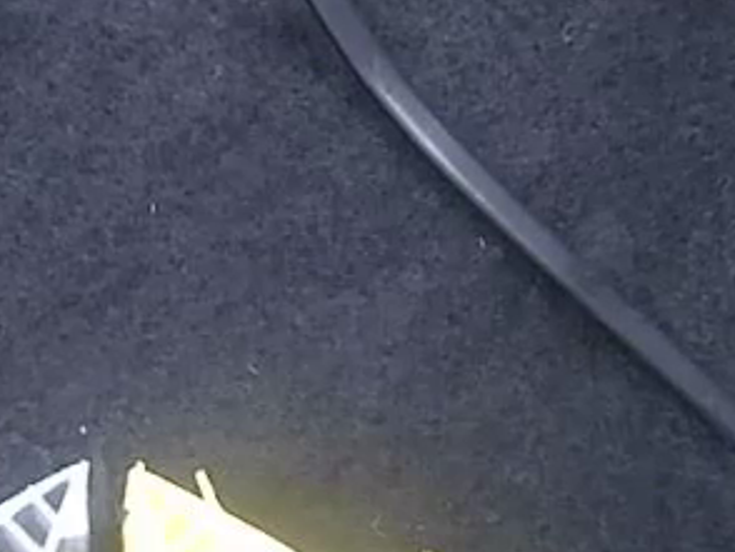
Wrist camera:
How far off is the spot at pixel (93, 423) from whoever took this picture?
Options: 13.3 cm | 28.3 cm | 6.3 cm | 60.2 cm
13.3 cm
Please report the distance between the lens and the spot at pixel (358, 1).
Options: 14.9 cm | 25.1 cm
14.9 cm
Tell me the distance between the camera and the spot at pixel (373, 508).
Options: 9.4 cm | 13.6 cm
13.6 cm
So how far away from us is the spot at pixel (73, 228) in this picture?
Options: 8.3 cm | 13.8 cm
13.8 cm
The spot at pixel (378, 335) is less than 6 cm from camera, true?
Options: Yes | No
No
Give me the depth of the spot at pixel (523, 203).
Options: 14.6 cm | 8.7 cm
14.6 cm
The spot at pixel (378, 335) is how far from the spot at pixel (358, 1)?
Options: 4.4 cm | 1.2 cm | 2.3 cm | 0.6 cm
4.4 cm
